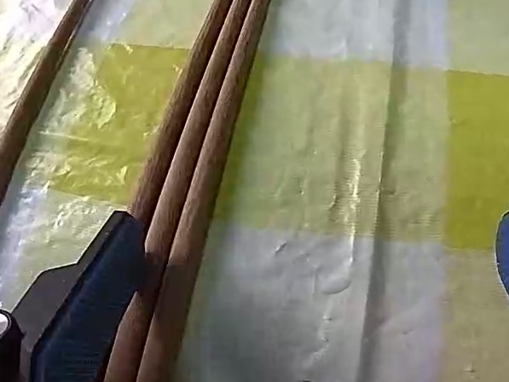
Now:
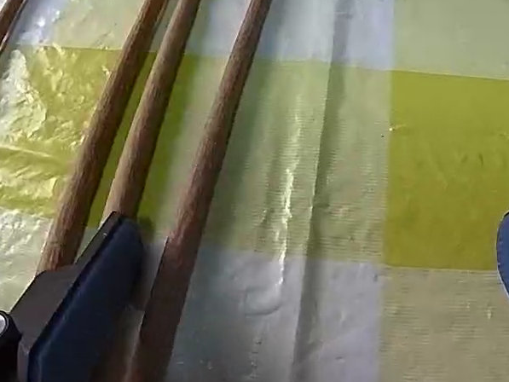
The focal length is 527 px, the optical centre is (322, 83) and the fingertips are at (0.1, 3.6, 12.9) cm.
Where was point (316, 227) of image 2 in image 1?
[383, 211]
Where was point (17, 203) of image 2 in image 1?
[88, 190]
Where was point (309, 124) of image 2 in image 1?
[373, 119]
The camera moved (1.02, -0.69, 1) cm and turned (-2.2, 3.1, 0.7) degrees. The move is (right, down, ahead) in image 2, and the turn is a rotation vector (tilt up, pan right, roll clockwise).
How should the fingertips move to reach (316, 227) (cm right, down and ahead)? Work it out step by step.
Match in image 1: (383, 211)
Lens distortion: small
With the camera's turn undone = (383, 211) rotated by (2.2, -3.1, -0.7) degrees = (355, 189)
Disparity in x = 355 − 316 = 39 px
Pixels from centre = 355 − 322 = 33 px
Depth = (focal length × move right − pixels from centre × move ahead) ÷ disparity = (527 × 1.02 − 33 × 1) ÷ 39 = (537.54 − 33) ÷ 39 = 504.54 ÷ 39 = 12.9 cm
Right of the camera = (x − centre x) × depth ÷ focal length = (316 − 322) × 12.9 ÷ 527 = -0.1 cm
Down from the camera = (y − centre y) × depth ÷ focal length = (227 − 83) × 12.9 ÷ 527 = 3.5 cm
Offset = (right, down, depth) − fingertips = (-0.1, 3.5, 12.9) − (0.1, 3.6, 12.9) = (-0.2, -0.1, 0.0) cm
Between the fingers? yes
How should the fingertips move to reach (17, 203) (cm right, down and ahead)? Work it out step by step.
Match in image 1: (88, 190)
Lens distortion: too large to triangulate
Depth by eye ≈ 12.6 cm
Right of the camera ≈ -8.5 cm
Down from the camera ≈ 3.3 cm
Offset = (right, down, depth) − fingertips = (-8.5, 3.3, 12.6) − (0.1, 3.6, 12.9) = (-8.6, -0.3, -0.3) cm
Between the fingers? no
